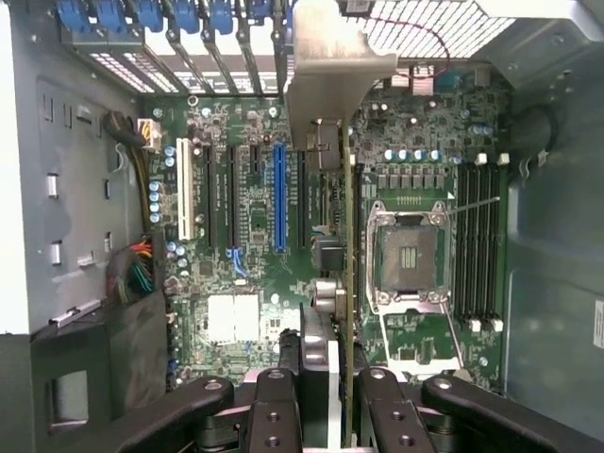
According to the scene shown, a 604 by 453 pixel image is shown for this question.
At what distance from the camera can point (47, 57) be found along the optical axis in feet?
0.667

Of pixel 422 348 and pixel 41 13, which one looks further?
pixel 422 348

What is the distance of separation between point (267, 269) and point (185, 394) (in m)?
0.239

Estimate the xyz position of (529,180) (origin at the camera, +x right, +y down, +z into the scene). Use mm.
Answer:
(190, -42, 307)

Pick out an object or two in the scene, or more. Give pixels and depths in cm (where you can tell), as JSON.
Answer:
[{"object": "CPU socket", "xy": [407, 257], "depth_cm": 33.5}, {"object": "gpu", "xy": [344, 284]}]

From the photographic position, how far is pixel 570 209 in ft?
0.847

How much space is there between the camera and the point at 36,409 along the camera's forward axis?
190 millimetres

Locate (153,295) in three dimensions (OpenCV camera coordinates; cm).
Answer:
(-11.6, 5.1, 29.0)

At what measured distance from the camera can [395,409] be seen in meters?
0.086

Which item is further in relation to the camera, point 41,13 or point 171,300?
point 171,300

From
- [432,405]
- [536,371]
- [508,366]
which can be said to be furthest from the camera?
[508,366]

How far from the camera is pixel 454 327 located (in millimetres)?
341

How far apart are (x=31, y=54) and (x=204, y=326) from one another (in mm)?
235

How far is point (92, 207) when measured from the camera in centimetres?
25.1

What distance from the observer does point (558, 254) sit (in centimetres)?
27.3

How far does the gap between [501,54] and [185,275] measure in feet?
1.002

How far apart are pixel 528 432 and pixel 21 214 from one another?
0.729 feet

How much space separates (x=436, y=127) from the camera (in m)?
0.329
